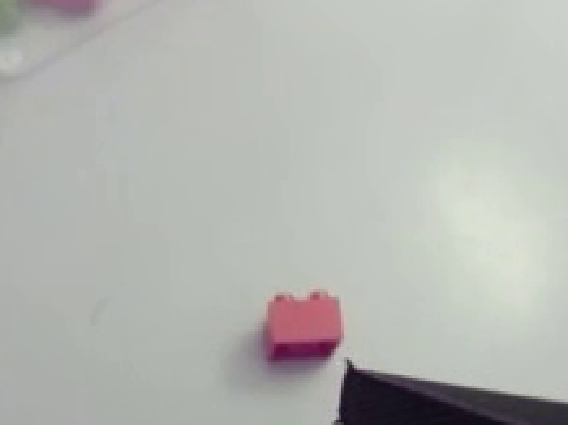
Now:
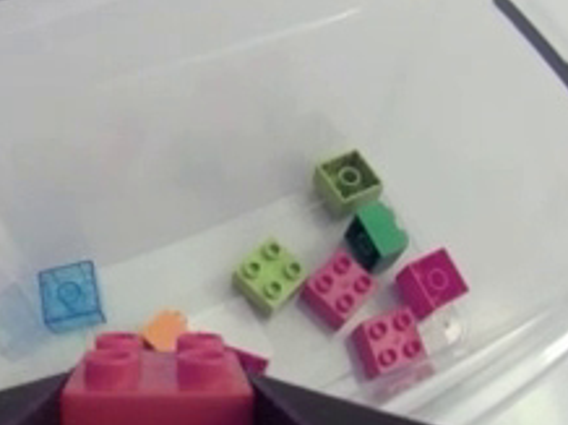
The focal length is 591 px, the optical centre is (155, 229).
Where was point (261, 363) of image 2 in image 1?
out of view
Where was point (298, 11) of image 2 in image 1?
out of view
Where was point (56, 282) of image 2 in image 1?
out of view
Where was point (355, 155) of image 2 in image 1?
out of view
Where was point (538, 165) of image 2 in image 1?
out of view
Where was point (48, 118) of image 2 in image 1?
out of view
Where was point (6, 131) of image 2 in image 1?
out of view
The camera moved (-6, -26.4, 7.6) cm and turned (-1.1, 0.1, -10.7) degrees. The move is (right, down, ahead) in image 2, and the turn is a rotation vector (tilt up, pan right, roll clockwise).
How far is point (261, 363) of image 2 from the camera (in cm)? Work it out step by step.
Same point in image 1: out of view, so can't triangulate
Depth by eye ≈ 30.1 cm
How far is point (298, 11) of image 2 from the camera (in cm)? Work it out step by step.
Same point in image 1: out of view, so can't triangulate
Depth by eye ≈ 24.4 cm
